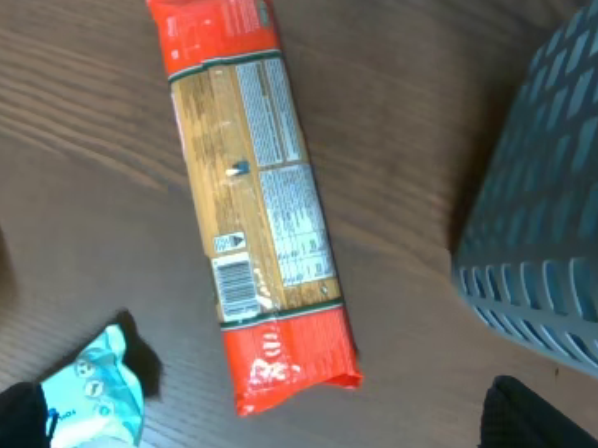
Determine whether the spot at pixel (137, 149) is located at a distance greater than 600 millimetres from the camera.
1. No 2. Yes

1. No

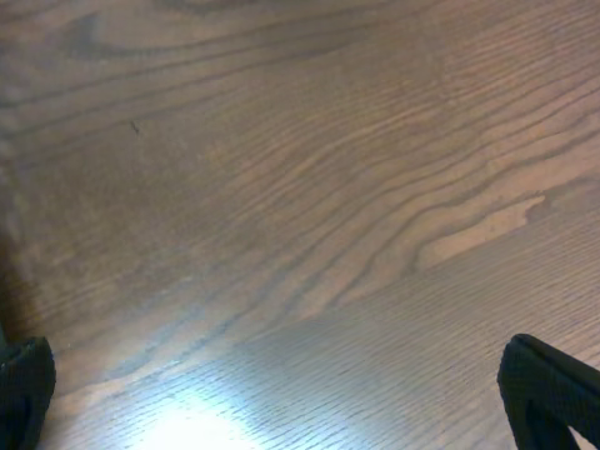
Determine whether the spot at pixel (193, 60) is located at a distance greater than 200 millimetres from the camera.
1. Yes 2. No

1. Yes

